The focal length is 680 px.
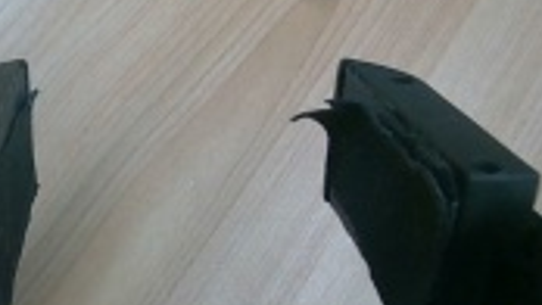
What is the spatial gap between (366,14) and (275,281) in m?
0.086

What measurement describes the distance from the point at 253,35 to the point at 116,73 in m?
0.042

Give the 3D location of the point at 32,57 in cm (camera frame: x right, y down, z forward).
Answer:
(-6.6, -2.6, 17.8)

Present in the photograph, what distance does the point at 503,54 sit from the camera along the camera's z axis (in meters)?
0.224

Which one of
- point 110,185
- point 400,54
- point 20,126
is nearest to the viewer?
point 20,126

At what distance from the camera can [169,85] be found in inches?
7.41

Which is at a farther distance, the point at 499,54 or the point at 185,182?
the point at 499,54

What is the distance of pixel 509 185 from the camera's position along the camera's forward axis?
8.1cm

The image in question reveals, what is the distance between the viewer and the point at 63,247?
0.555 feet

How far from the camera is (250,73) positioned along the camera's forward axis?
0.197 metres

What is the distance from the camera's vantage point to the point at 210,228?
7.19 inches

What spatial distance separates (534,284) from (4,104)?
0.070 metres

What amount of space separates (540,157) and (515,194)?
14.7 centimetres

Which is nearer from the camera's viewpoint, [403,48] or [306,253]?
[306,253]

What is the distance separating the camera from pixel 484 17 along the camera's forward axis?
22.5cm

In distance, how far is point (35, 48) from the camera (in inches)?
7.04

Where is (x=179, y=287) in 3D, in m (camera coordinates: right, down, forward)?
(-0.024, 0.035, 0.177)

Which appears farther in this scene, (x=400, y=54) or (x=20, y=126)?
(x=400, y=54)

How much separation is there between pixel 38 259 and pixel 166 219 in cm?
3.5

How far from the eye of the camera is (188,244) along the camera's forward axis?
18.0 cm

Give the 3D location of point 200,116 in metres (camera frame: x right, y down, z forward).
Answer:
(-0.020, -0.010, 0.189)

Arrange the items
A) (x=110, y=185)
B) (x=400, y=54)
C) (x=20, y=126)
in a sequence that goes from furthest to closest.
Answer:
(x=400, y=54) > (x=110, y=185) > (x=20, y=126)

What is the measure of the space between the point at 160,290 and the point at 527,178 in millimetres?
114
